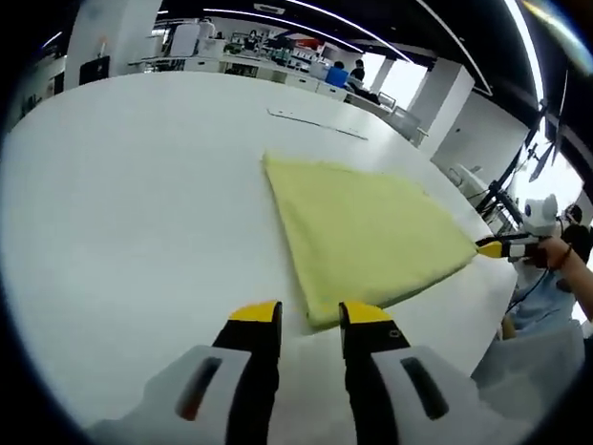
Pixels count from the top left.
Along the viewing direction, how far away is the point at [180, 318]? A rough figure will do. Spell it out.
Eleven centimetres
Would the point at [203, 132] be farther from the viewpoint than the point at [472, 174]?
No
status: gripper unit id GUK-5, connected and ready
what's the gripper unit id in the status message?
the gripper unit id is GUK-5.
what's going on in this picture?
a gripper is reaching toward a yellow cloth on a white table while another hand-held gripper is at the cloth's far right corner, in a room with desks and people in the background.
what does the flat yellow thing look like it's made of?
soft fabric
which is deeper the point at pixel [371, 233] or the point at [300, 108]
The point at [300, 108]
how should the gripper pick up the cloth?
pinch it gently by a corner
